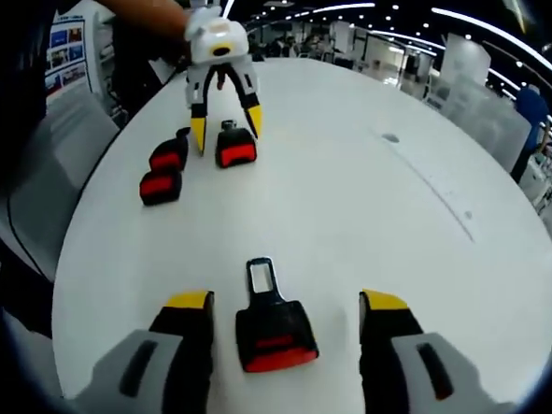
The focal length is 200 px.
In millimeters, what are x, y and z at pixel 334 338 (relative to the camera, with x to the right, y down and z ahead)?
(44, 100, 120)

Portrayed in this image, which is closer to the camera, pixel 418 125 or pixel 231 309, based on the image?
pixel 231 309

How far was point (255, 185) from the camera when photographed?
0.230 m

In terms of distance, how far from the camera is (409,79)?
3579 millimetres

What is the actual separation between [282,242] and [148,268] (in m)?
0.134

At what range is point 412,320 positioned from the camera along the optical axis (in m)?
0.063

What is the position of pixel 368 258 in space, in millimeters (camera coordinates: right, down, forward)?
(86, 48, 166)

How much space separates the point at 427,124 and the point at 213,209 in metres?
0.642

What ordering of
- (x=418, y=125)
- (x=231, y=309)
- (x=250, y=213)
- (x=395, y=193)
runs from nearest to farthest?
(x=231, y=309) → (x=250, y=213) → (x=395, y=193) → (x=418, y=125)

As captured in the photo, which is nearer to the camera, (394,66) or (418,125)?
(418,125)

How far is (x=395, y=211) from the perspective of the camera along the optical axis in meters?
0.204

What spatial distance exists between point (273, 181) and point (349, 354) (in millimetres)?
197

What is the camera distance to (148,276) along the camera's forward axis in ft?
0.492

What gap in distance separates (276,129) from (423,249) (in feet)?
0.959

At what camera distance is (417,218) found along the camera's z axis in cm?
19.7

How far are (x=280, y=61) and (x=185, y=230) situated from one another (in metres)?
1.411

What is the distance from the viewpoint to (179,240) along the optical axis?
178 mm

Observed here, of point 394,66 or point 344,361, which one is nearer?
point 344,361

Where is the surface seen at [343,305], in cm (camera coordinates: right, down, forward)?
(5.4, 7.9, 13.9)

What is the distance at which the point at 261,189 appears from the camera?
0.740 ft

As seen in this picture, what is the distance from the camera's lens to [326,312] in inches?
5.34

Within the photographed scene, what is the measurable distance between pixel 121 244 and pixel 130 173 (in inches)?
5.69

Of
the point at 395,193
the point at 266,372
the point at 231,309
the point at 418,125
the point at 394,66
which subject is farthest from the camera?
the point at 394,66
